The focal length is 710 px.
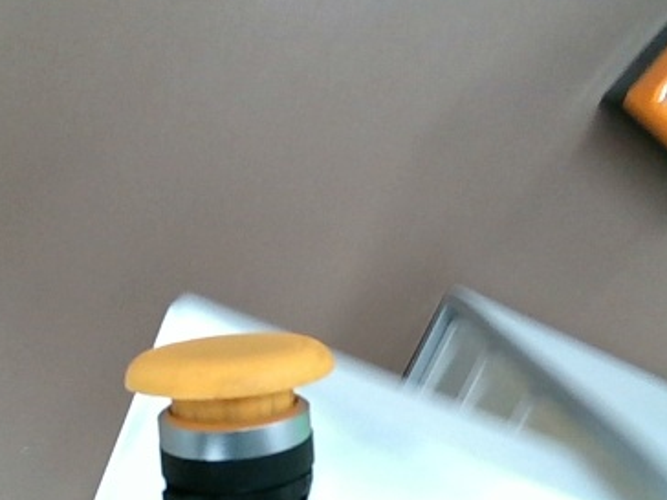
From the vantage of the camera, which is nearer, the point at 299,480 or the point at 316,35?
the point at 299,480

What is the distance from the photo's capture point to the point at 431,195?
1.428ft

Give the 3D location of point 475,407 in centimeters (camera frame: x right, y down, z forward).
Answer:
(6.9, 7.7, 34.3)

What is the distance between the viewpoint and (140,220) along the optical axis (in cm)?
43.0

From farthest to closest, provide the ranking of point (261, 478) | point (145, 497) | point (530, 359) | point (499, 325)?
point (499, 325) → point (530, 359) → point (145, 497) → point (261, 478)

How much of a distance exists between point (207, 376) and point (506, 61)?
13.63 inches

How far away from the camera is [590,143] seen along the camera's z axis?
0.433 metres

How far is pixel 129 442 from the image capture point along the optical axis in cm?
21.4

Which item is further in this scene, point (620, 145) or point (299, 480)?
point (620, 145)

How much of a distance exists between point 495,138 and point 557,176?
4.5 cm

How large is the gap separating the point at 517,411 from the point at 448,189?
0.168 meters

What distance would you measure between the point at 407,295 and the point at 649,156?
6.47 inches

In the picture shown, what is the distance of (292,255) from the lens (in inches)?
17.24

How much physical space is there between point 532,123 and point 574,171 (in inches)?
1.53

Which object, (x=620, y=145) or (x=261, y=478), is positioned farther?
(x=620, y=145)

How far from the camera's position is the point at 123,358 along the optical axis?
444 millimetres

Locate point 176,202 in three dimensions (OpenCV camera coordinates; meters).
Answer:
(-0.095, -0.028, 0.429)

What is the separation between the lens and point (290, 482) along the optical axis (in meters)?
0.129

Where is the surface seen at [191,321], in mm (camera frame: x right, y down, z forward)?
(-43, 22, 212)

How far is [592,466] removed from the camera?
24.5cm

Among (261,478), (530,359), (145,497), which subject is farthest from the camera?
(530,359)

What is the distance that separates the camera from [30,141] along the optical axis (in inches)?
16.45

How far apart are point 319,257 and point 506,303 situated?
121 millimetres
